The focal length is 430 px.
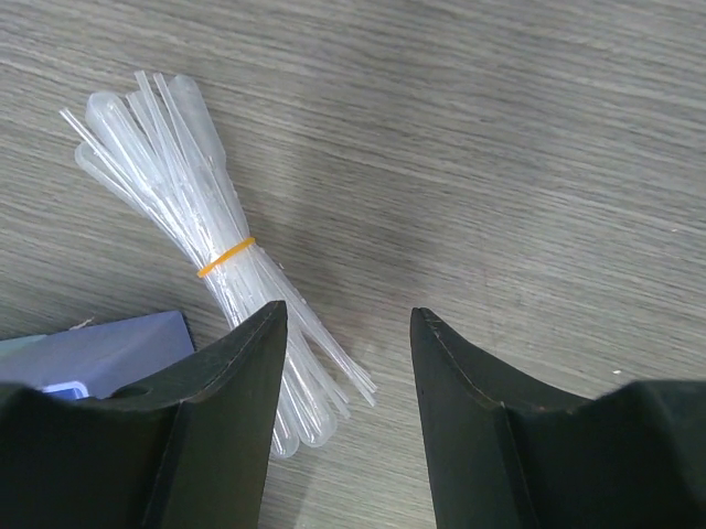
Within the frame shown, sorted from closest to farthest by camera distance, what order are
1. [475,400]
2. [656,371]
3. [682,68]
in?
[475,400] → [682,68] → [656,371]

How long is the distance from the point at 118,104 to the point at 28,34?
72mm

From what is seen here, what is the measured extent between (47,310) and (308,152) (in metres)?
0.153

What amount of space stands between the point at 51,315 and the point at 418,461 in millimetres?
195

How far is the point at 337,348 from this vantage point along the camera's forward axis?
194 millimetres

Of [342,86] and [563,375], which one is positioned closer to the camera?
[342,86]

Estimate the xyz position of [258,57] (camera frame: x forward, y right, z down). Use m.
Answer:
(0.170, -0.038, -0.082)

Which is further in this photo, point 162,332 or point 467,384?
point 162,332

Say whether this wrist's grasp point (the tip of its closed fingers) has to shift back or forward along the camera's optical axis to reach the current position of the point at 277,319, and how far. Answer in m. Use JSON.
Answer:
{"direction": "back", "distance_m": 0.019}

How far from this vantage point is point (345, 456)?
21.4cm

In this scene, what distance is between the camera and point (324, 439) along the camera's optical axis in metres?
0.174

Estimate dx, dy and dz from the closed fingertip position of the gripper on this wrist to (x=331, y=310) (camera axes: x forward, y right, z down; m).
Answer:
(0.045, -0.008, 0.003)

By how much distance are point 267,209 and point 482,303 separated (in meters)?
0.101

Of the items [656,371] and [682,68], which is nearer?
[682,68]

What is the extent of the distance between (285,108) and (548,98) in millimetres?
103

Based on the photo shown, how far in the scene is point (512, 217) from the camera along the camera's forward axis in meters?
0.176

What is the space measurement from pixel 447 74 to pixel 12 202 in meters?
0.202

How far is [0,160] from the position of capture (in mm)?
193

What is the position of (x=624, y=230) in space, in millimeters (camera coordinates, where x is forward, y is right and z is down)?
(172, 109, -13)

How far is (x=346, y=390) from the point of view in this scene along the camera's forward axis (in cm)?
20.5

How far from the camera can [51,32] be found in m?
0.176

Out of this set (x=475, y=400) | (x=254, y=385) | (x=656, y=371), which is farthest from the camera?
(x=656, y=371)

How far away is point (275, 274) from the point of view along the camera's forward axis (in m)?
0.170

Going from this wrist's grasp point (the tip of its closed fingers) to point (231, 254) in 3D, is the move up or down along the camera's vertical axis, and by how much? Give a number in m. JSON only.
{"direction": "up", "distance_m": 0.022}

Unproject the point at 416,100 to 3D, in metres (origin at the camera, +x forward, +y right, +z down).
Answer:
(0.168, 0.024, -0.064)

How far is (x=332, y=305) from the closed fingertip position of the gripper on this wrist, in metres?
0.045

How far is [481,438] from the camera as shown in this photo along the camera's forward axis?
0.067m
